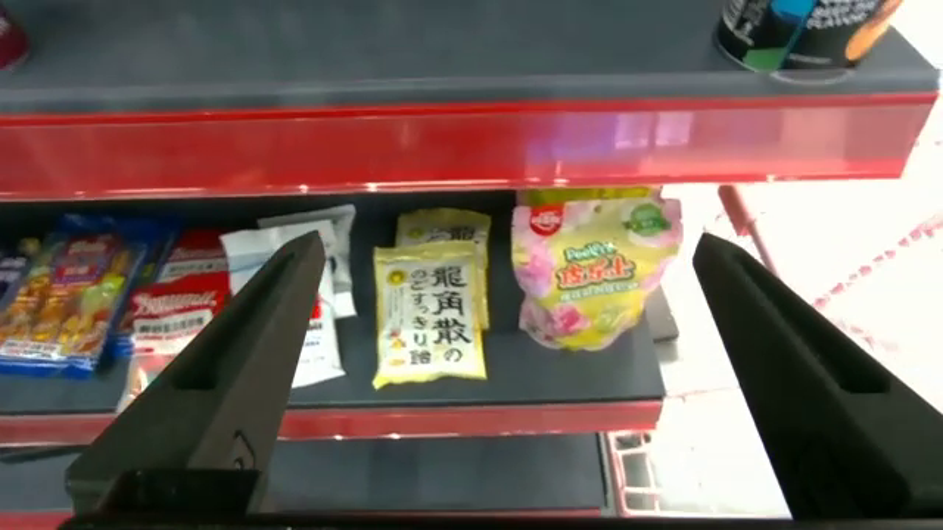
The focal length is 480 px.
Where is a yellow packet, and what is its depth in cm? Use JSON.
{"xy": [423, 273], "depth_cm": 61.3}
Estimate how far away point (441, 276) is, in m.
0.613
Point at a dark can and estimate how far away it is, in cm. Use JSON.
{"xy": [777, 34], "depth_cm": 20.0}
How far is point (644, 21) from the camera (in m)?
0.241
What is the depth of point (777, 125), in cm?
21.9
